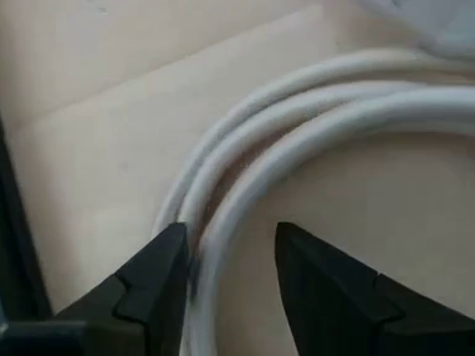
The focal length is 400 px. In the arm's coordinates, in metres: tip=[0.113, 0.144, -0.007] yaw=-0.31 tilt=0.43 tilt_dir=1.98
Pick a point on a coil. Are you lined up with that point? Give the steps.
Coil: pixel (207, 273)
Where the gripper would land: (228, 236)
Offset right in the picture ≈ -0.005 m
Offset up in the picture ≈ -0.009 m
Picture right, in the arm's axes = (cos(yaw), sin(yaw)) = (cos(-0.31), sin(-0.31)) = (0.952, -0.305)
Picture up, in the arm's axes = (-sin(yaw), cos(yaw)) = (0.305, 0.952)
Move = offset right × picture right + offset up × picture up = -0.005 × (0.952, -0.305) + (-0.009) × (0.305, 0.952) = (-0.008, -0.007) m
Target = tip + move = (0.113, 0.144) + (-0.008, -0.007) = (0.105, 0.137) m
Distance to move = √((-0.008)² + (-0.007)²) = 0.011 m
Lined up (within 0.02 m)? 0.011 < 0.02, so yes
